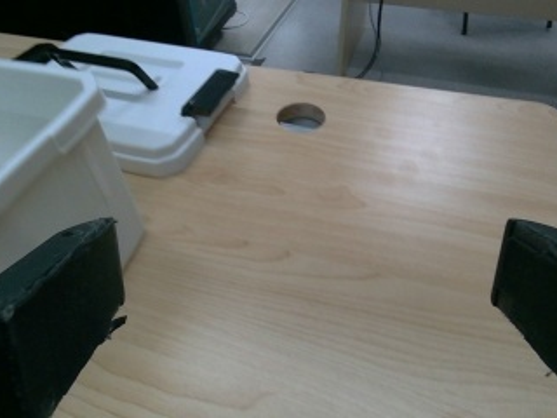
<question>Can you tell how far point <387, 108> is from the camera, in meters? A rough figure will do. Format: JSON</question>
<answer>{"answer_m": 0.39}</answer>
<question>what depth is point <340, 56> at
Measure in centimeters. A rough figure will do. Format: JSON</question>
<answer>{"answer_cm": 146}</answer>
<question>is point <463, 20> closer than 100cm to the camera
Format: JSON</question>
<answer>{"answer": false}</answer>
